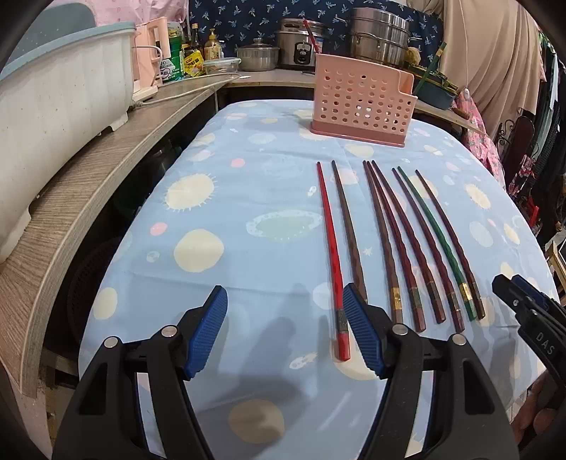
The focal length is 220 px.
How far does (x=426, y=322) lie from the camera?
142mm

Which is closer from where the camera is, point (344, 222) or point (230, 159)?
point (344, 222)

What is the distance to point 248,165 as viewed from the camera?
0.280 meters

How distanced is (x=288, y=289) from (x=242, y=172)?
0.168 meters

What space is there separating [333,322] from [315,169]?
195mm

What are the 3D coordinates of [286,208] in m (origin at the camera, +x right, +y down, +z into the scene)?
(0.002, -0.022, 0.226)

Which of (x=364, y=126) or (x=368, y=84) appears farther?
(x=364, y=126)

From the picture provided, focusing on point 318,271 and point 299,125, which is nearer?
point 318,271

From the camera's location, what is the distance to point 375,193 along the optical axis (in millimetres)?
244

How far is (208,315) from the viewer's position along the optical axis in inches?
3.49

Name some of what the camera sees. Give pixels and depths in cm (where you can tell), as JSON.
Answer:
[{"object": "wooden shelf", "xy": [88, 184]}, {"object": "pink perforated holder", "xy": [361, 103], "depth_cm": 30.2}, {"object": "rice cooker", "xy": [299, 44], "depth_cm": 66.7}, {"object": "blue patterned tablecloth", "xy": [248, 276], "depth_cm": 17.3}, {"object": "white tub", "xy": [53, 106]}, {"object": "pink appliance", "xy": [150, 57]}]

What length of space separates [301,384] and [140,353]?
104 millimetres

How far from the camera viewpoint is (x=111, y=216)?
454 millimetres

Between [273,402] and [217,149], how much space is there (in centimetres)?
32.4

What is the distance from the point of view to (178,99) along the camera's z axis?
34.5 cm

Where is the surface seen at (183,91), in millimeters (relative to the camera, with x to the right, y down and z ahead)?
(-232, -318, 390)

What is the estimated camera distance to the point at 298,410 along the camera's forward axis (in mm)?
104

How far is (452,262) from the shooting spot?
17.7cm
